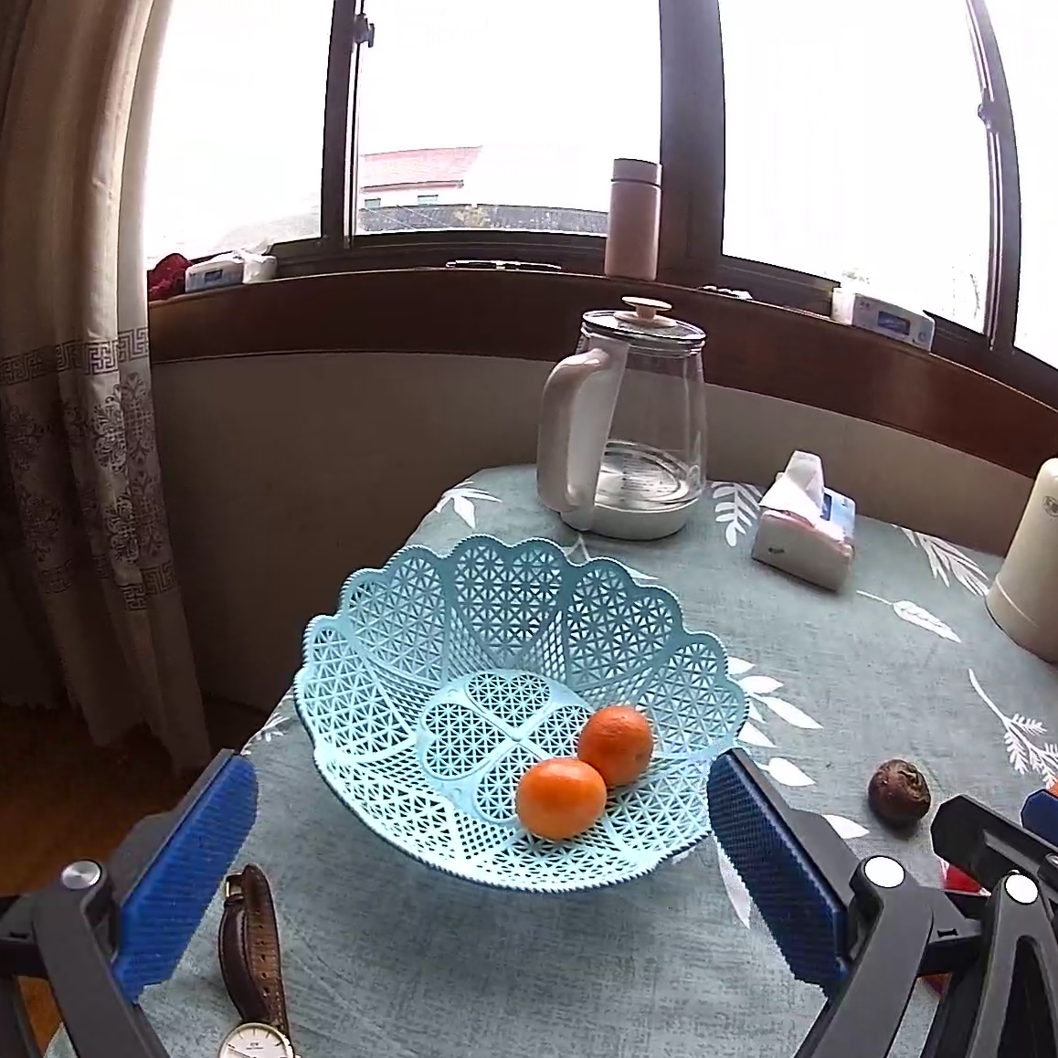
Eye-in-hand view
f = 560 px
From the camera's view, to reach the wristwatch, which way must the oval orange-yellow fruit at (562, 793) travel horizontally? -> Left.
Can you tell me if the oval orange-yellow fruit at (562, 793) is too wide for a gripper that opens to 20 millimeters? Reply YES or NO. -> YES.
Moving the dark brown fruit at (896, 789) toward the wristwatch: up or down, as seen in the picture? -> Down.
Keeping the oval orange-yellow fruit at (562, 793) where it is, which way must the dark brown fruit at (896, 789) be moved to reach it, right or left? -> Left.
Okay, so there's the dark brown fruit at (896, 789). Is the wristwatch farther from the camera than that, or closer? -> Closer.
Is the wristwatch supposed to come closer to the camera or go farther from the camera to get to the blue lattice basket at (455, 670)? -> Farther.
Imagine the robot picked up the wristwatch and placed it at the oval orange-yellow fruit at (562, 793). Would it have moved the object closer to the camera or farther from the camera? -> Farther.
